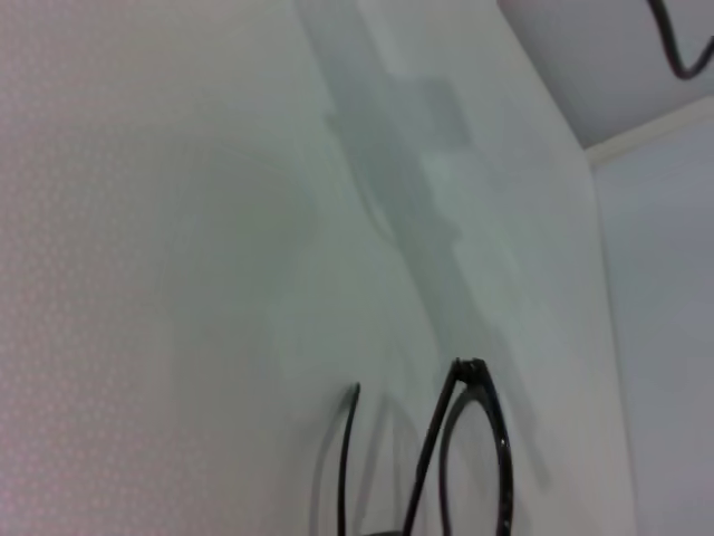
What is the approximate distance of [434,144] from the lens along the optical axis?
345 millimetres

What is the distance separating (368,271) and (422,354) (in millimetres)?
42

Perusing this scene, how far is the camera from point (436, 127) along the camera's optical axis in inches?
13.94

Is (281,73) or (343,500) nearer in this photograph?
(343,500)

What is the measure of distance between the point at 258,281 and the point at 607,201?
1.435 ft

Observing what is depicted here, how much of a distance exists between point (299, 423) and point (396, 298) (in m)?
0.08

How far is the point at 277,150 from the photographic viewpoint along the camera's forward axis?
9.02 inches

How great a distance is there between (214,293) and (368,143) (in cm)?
12.5

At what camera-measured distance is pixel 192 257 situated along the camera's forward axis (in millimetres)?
182

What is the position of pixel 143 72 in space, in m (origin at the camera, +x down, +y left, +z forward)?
(-0.054, 0.061, 0.188)

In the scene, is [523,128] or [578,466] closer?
[578,466]

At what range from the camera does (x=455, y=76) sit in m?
0.40

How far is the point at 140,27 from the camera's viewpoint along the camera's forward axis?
0.629 ft

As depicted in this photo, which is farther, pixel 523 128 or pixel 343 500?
pixel 523 128

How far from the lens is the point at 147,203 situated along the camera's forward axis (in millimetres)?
175

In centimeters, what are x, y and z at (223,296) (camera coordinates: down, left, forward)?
(0.7, 3.9, 18.8)

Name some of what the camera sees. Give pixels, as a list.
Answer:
- black glasses (469, 448)

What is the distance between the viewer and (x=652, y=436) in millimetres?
443
